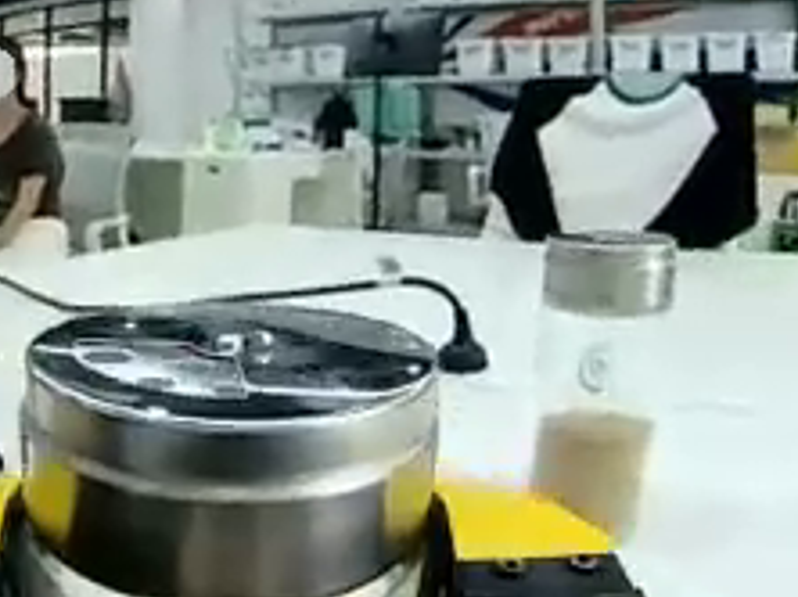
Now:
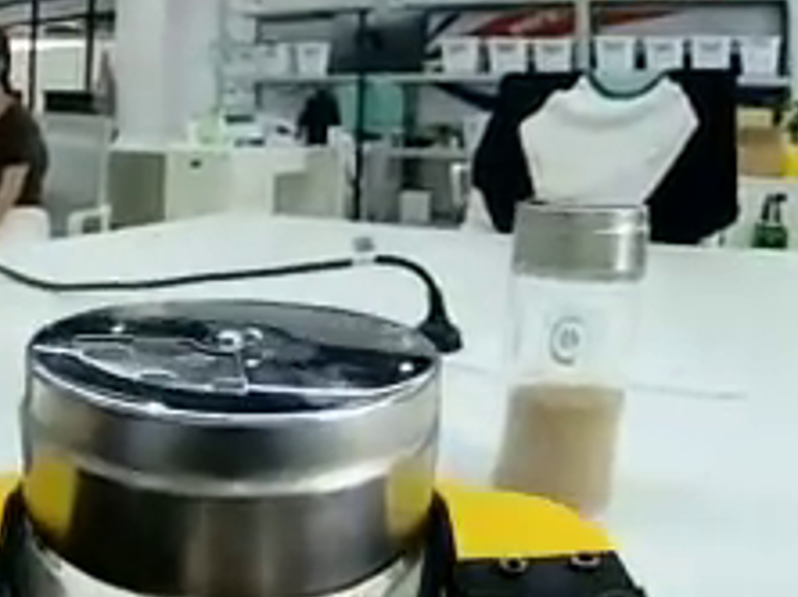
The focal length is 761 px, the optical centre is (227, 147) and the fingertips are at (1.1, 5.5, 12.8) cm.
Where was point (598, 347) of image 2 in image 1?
[623, 368]
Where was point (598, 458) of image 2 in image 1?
[628, 485]
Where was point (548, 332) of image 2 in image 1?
[577, 360]
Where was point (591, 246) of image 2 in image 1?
[624, 288]
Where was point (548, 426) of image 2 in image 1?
[578, 454]
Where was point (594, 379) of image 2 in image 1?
[623, 405]
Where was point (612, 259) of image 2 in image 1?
[644, 296]
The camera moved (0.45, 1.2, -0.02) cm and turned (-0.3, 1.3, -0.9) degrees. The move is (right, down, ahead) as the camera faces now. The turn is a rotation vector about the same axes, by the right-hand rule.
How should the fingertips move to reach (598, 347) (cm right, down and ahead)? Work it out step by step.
Match in image 1: (623, 368)
Lens distortion: too large to triangulate
Depth by eye ~ 24.4 cm
Right of the camera ~ 13.4 cm
Down from the camera ~ 7.2 cm
Offset = (right, down, depth) - fingertips = (13.4, 7.2, 24.4) - (1.1, 5.5, 12.8) = (12.3, 1.7, 11.6) cm
Between the fingers? no
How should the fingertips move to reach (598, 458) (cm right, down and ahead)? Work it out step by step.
Match in image 1: (628, 485)
Lens distortion: too large to triangulate
Depth by eye ~ 24.4 cm
Right of the camera ~ 14.0 cm
Down from the camera ~ 11.7 cm
Offset = (right, down, depth) - fingertips = (14.0, 11.7, 24.4) - (1.1, 5.5, 12.8) = (12.9, 6.2, 11.6) cm
Between the fingers? no
